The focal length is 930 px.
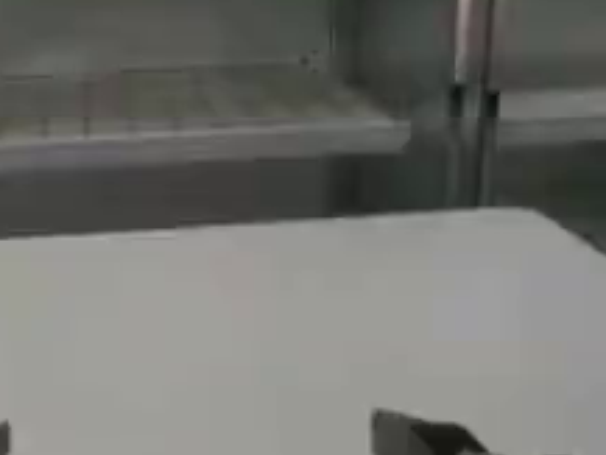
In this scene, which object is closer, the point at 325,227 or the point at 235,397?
the point at 235,397

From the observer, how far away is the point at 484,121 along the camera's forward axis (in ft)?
3.780

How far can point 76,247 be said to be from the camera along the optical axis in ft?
2.038

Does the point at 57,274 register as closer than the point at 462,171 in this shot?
Yes

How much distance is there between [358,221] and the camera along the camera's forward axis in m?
0.686

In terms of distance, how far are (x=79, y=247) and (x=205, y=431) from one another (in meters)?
0.251

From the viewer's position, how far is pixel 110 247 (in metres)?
0.623

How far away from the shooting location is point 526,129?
49.58 inches

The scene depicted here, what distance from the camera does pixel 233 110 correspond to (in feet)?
4.239

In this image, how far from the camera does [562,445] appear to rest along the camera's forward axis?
41.0cm

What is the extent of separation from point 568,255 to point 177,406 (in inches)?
12.32

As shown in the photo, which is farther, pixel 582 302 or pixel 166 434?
pixel 582 302

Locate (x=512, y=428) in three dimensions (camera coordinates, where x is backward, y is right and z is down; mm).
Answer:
(-424, 91, 89)

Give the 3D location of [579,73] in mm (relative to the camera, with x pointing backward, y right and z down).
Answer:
(-1539, 429, -241)

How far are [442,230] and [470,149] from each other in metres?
0.499

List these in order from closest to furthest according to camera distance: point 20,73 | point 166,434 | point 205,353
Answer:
1. point 166,434
2. point 205,353
3. point 20,73

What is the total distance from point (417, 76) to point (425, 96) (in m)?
0.036

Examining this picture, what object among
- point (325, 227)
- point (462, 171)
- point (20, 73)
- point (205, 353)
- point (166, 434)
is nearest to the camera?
point (166, 434)

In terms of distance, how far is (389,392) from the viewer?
1.477 feet

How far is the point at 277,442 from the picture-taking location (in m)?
0.405

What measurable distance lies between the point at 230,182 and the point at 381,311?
104.7 centimetres

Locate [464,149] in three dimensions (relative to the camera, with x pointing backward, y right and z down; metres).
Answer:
(-1.157, 0.190, -0.093)

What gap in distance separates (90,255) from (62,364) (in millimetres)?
156
